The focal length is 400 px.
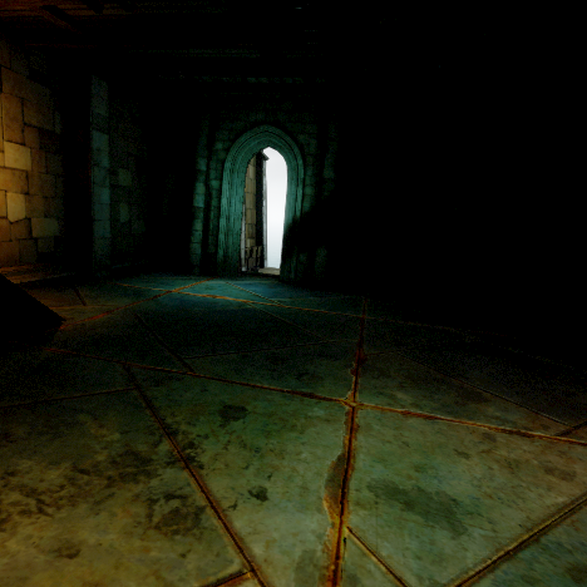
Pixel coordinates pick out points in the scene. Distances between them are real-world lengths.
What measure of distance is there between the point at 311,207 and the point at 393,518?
29.4 ft

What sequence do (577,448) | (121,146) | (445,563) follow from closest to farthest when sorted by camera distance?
(445,563) < (577,448) < (121,146)

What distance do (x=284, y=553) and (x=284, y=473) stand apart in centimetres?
70

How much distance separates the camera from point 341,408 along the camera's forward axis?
13.7 feet

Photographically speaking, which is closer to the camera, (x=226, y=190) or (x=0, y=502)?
(x=0, y=502)

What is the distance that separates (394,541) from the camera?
255cm

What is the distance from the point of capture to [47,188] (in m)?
8.44

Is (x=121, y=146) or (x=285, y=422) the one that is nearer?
(x=285, y=422)

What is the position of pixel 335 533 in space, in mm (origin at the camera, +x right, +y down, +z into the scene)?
(245, 1418, 2554)

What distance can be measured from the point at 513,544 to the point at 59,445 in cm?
316

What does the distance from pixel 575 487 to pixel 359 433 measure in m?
1.65

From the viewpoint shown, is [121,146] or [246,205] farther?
[246,205]

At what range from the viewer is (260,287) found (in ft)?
34.3

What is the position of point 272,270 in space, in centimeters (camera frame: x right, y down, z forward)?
(-112, -131, 2083)

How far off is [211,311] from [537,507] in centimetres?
571

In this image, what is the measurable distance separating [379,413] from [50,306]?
19.0 ft

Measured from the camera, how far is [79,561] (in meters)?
2.19

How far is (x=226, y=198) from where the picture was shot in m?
11.3

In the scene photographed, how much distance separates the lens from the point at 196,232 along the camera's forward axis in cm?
1145

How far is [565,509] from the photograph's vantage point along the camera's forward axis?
9.81ft

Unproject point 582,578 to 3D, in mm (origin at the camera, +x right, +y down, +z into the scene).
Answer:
(1604, 1569, 2426)

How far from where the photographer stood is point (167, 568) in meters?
2.20

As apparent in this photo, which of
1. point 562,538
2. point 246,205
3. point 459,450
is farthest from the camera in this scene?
point 246,205
